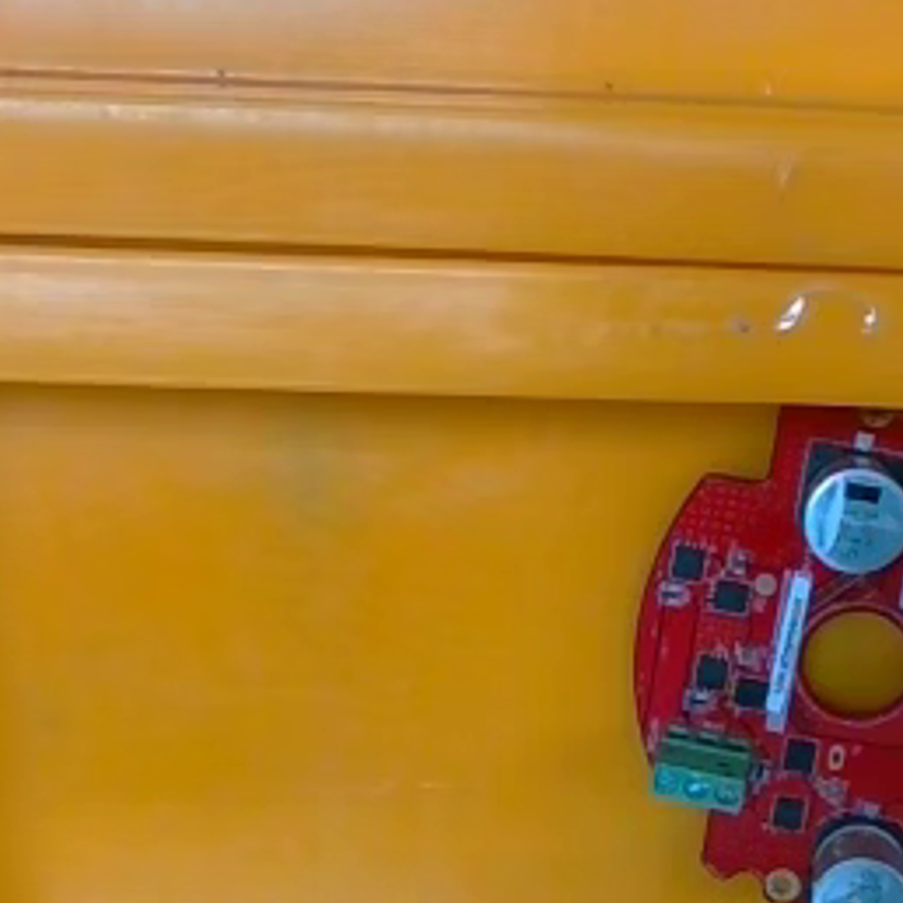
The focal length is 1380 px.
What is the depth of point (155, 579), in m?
0.230
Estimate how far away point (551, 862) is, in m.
0.247
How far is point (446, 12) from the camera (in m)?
0.203
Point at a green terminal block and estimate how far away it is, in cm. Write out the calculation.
Position in the image: (687, 764)
Edge pixels: (655, 761), (748, 780)
Span in the image = √((748 - 655)² + (780 - 761)²) = 95 px
Real span ≈ 1.6 cm
Distance = focal length · real span / span in the image = 1380 · 1.6 / 95 = 23.2 cm
